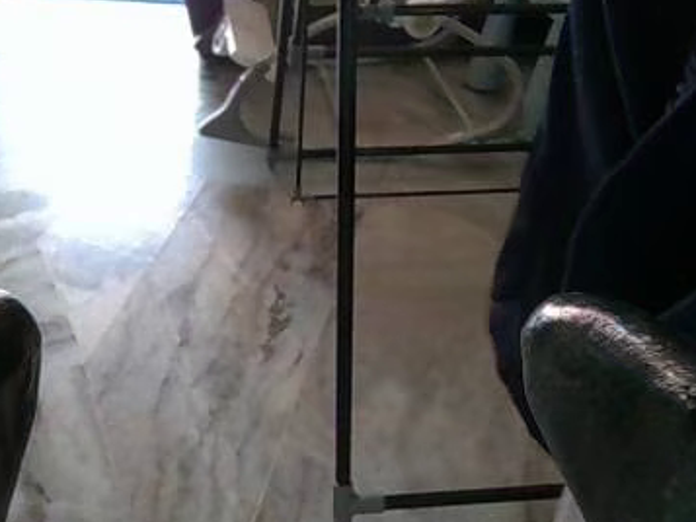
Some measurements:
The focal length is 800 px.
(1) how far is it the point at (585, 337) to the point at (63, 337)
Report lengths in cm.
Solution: 112.4 cm.
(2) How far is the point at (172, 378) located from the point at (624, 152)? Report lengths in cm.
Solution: 83.9 cm.
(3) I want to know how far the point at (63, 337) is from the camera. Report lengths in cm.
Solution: 112.1 cm.
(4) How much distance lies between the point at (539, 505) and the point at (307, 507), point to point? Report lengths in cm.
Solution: 28.1 cm.
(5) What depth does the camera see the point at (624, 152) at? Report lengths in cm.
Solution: 35.5 cm.
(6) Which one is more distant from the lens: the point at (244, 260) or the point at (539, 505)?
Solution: The point at (244, 260).
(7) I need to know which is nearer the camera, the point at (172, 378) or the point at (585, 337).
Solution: The point at (585, 337).
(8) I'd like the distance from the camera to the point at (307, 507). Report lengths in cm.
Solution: 94.0 cm.
